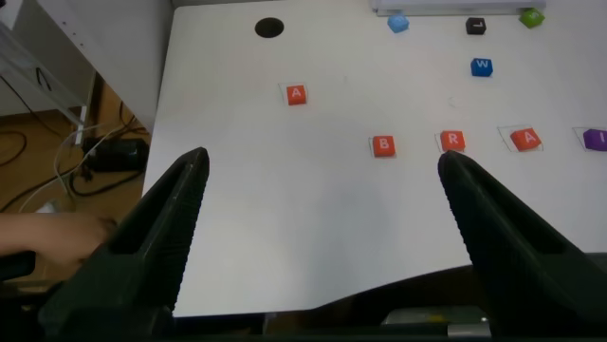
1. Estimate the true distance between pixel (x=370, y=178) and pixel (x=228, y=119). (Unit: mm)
254 mm.
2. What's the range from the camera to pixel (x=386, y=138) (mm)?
481 mm.
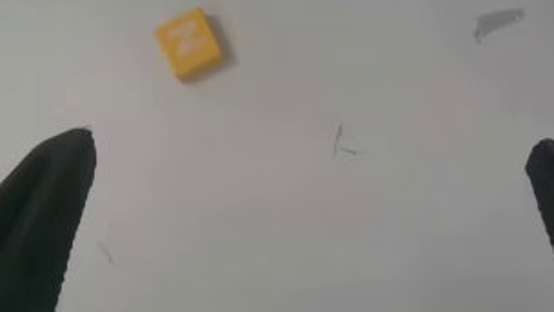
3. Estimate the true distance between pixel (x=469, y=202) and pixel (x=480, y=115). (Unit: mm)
47 mm.
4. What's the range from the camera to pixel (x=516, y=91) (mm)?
321 mm.
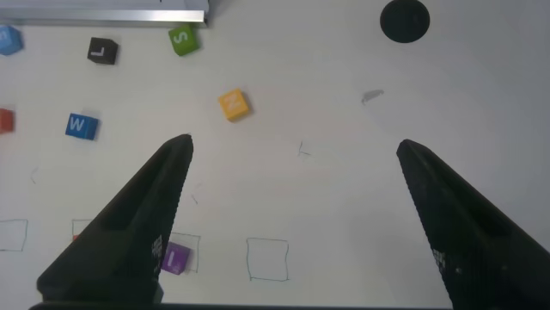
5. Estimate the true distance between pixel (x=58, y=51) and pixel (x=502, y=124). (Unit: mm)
583 mm.
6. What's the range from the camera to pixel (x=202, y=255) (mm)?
340 mm.
